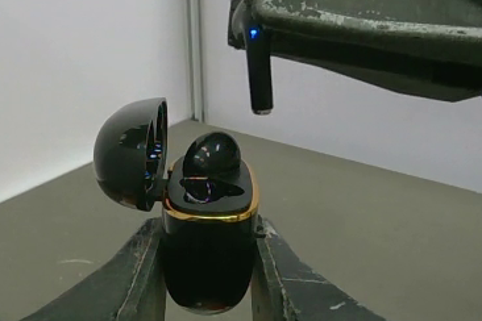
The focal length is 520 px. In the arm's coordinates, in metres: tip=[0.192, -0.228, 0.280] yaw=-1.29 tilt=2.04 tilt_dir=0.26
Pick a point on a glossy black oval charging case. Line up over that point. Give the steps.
Glossy black oval charging case: pixel (208, 197)
Spot straight below the gripper: below the image
Gap right in the image ≈ 0.001 m
Gap up in the image ≈ -0.027 m, ignoring height (the point only appears above the landing spot because of the viewpoint)
Image right, in the arm's axes = (cos(yaw), sin(yaw)) = (cos(-1.29), sin(-1.29)) = (0.277, -0.961)
Image up, in the arm's axes = (-sin(yaw), cos(yaw)) = (0.961, 0.277)
Move = gap right × image right + gap up × image up = 0.001 × (0.277, -0.961) + (-0.027) × (0.961, 0.277) = (-0.026, -0.008) m
Goal = tip + move = (0.192, -0.228) + (-0.026, -0.008) = (0.166, -0.236) m
Length of the move = √((-0.026)² + (-0.008)²) = 0.027 m
Lined up already (within 0.02 m)? 0.027 ≥ 0.02, so no
